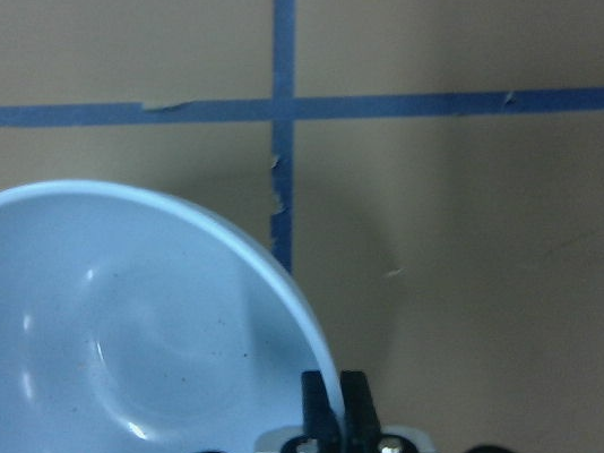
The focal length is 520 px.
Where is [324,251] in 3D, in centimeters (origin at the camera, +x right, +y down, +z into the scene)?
(1.0, 1.2, 24.5)

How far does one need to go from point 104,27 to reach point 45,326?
138mm

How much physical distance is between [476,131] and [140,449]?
19.6 centimetres

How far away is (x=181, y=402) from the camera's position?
0.202 metres

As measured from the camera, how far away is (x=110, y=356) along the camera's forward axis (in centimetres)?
20.0

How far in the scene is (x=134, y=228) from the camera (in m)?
0.181

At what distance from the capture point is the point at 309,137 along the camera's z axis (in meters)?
0.243

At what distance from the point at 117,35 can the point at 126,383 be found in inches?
6.09

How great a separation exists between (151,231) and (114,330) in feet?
0.146

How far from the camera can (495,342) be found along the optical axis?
0.814 feet

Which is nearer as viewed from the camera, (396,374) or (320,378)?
(320,378)

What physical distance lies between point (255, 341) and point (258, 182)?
78 millimetres

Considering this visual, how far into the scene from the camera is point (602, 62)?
24.2 centimetres

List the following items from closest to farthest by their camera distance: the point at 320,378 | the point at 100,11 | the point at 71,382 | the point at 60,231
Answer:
the point at 320,378
the point at 60,231
the point at 71,382
the point at 100,11

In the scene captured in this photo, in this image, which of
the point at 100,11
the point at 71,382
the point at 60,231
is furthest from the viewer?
the point at 100,11

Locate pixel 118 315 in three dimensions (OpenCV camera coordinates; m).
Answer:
(-0.070, 0.034, 0.198)

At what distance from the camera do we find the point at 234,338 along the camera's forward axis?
0.657 ft

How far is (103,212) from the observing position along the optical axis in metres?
0.172

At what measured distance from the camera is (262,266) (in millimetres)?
156

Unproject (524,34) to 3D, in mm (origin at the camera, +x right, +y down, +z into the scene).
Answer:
(102, -88, 242)

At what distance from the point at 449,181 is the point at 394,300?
0.061 metres

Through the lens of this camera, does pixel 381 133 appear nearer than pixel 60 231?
No
